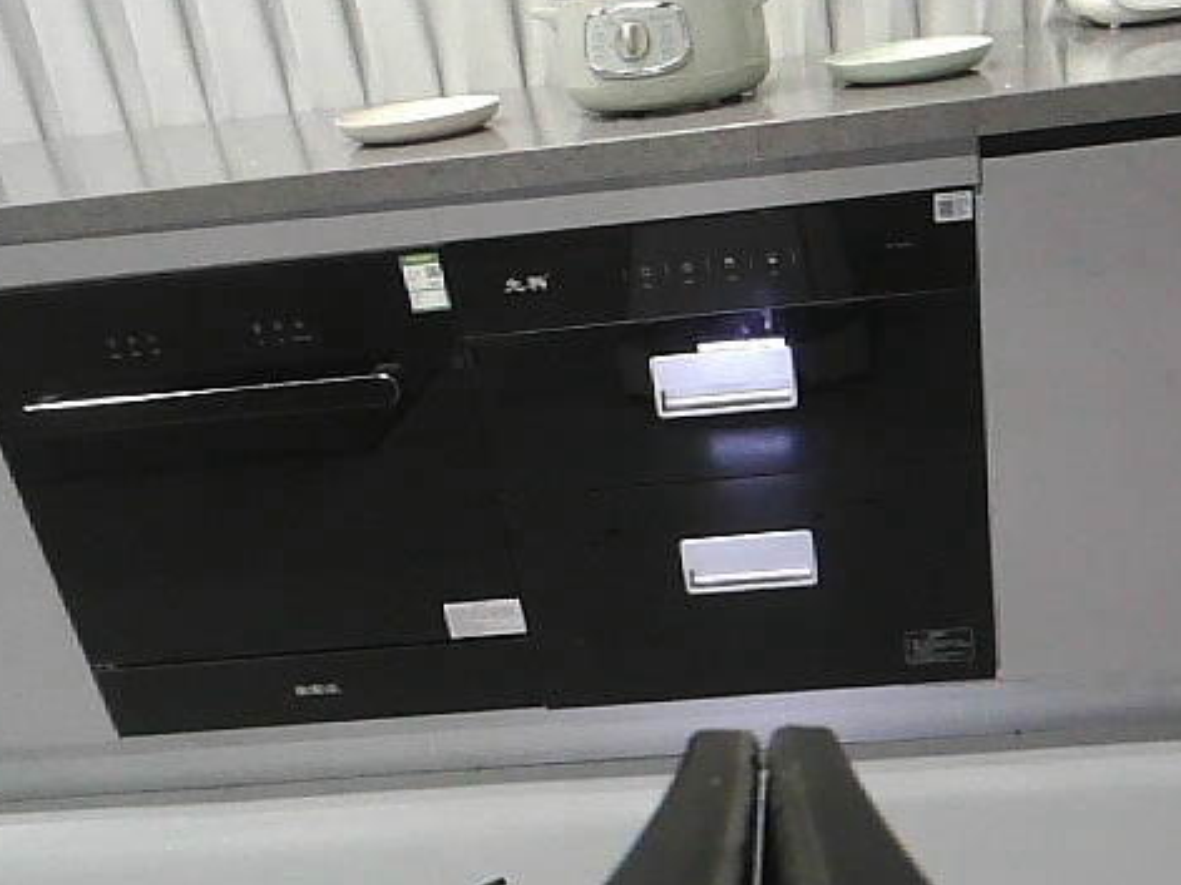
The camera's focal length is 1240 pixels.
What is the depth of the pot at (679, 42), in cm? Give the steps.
Physical size ≈ 22.9 cm
Edges: (563, 58), (764, 32)
Size in pixels = sqrt((764 - 563)^2 + (58 - 32)^2) = 203 px
Distance = focal length * physical size / size in pixels = 1240 * 22.9 / 203 = 139.9 cm
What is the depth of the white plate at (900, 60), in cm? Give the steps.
Physical size ≈ 17.0 cm
Edges: (834, 69), (986, 50)
Size in pixels = sqrt((986 - 834)^2 + (69 - 50)^2) = 153 px
Distance = focal length * physical size / size in pixels = 1240 * 17.0 / 153 = 137.8 cm
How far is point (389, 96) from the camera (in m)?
1.904
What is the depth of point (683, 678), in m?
1.607
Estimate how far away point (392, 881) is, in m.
1.516
